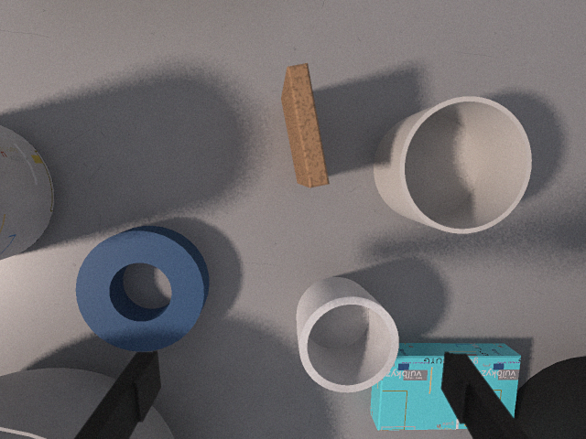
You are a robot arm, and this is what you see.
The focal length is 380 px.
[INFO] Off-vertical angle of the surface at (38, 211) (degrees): 0
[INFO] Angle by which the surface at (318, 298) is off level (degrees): 88
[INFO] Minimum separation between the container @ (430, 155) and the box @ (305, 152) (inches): 1.4
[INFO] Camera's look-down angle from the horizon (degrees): 82
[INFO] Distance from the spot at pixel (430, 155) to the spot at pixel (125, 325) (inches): 7.5
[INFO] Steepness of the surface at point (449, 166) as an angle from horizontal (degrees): 0
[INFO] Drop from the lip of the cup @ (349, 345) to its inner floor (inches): 1.4
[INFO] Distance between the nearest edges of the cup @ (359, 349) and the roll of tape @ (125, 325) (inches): 2.0
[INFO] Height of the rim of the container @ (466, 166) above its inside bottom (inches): 1.6
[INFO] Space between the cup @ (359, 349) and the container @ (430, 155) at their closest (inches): 1.8
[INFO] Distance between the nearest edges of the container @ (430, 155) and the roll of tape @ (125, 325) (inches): 4.2
